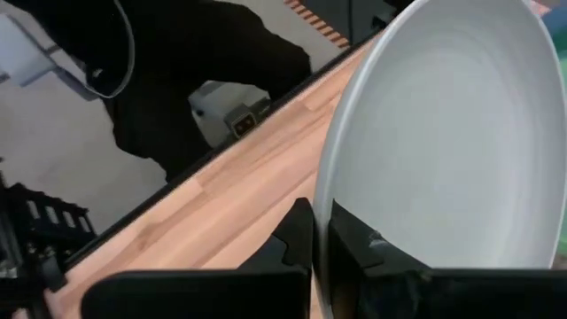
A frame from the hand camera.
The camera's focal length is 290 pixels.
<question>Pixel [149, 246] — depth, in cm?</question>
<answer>47.0 centimeters</answer>
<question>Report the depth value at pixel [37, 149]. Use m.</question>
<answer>1.496 meters</answer>
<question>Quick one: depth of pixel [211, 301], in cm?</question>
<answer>3.5 centimeters</answer>
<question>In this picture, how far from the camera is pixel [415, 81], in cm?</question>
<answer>12.8 centimeters</answer>
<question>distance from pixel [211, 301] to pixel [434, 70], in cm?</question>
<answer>13.8 centimeters</answer>
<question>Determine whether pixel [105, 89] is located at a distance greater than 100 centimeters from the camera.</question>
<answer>no</answer>
